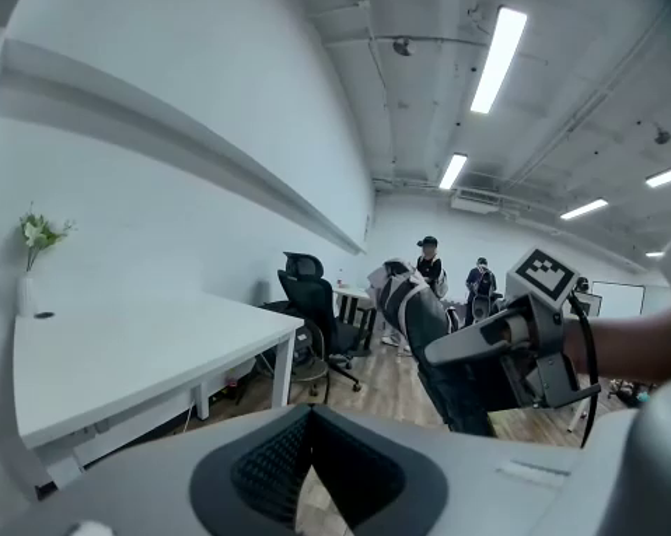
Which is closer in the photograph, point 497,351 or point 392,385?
point 497,351

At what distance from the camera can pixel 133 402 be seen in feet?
0.605

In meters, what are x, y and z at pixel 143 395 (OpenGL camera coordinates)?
(-0.285, -0.184, -0.203)

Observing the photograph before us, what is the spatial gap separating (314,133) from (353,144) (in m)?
1.373

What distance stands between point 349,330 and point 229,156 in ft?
4.860

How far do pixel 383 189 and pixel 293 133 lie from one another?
405.0 centimetres

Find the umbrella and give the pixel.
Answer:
(427, 340)

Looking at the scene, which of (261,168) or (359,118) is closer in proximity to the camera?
(261,168)

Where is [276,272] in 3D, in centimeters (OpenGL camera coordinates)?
(-47.1, -2.8, -165.7)

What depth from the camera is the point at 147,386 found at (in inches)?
8.41

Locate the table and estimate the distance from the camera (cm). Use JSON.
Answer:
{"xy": [128, 340], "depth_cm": 32.0}

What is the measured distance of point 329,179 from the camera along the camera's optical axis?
2081 mm

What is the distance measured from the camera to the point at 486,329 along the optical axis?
0.580 feet

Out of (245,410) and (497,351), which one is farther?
(245,410)

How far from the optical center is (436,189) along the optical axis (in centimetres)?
457.3

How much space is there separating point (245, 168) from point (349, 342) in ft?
4.433

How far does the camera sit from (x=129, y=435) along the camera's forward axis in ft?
1.583

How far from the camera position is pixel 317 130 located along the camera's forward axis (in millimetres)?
1669

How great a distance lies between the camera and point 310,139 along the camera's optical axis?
1.573 m
